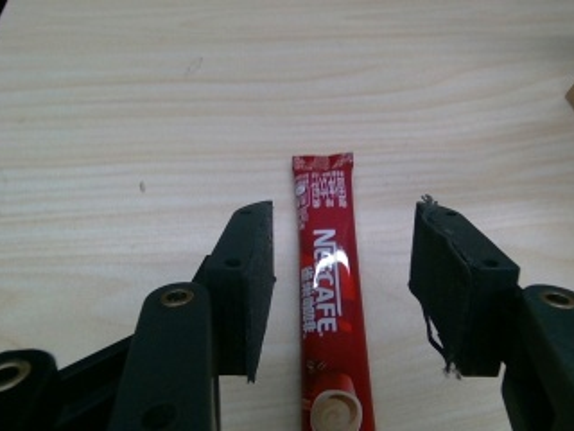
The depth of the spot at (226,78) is 8.2 inches.
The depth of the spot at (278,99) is 7.9 inches.
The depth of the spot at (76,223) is 6.4 inches.
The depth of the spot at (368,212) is 6.5 inches.
